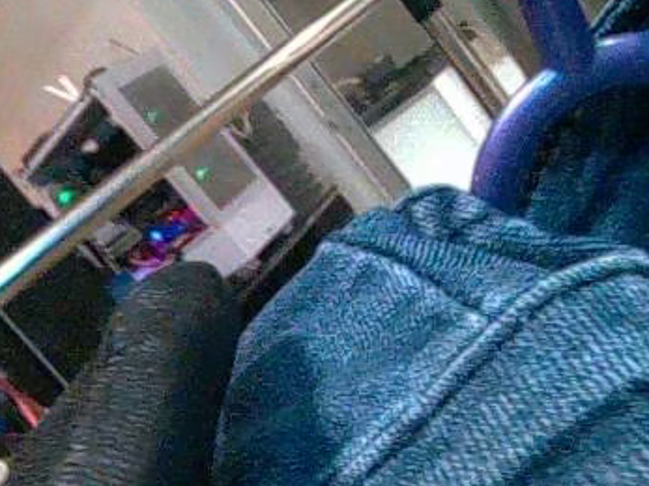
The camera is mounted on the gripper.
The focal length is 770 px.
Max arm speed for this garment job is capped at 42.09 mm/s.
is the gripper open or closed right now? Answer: can't tell, jaws not clearly visible
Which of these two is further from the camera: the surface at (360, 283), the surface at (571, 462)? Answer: surface at (360, 283)
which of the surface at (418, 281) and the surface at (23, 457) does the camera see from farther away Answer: surface at (418, 281)
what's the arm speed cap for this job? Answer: The arm speed is capped at 42.09 mm/s.
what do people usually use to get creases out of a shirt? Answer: an iron or a steamer
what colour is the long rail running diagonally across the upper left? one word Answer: Silver
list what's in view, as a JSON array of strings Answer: ["denim garment", "purple plastic hanger", "metal rail", "black ribbed object", "white case with coloured lights"]
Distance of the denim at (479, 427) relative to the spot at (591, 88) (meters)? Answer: 0.051
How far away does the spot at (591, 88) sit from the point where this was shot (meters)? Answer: 0.098
